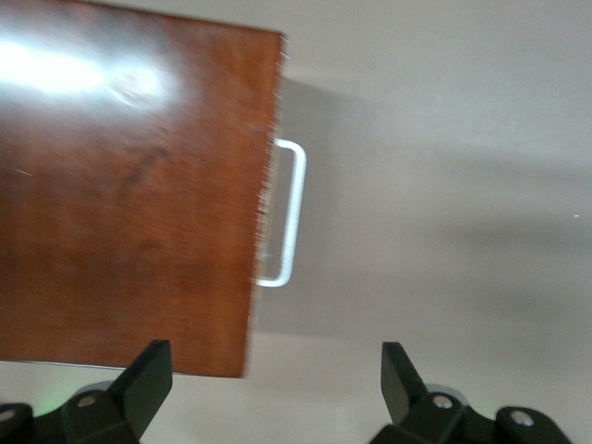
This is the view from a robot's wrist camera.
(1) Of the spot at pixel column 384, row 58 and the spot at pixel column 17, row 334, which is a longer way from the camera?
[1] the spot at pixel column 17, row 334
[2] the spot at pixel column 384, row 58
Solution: 2
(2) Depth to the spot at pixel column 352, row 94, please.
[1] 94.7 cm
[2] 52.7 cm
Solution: 2
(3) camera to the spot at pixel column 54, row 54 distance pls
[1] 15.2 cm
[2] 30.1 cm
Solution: 2
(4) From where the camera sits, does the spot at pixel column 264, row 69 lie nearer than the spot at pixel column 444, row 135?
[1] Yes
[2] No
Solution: 1
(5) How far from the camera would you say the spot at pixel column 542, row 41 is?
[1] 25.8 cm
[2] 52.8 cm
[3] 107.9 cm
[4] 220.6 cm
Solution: 2
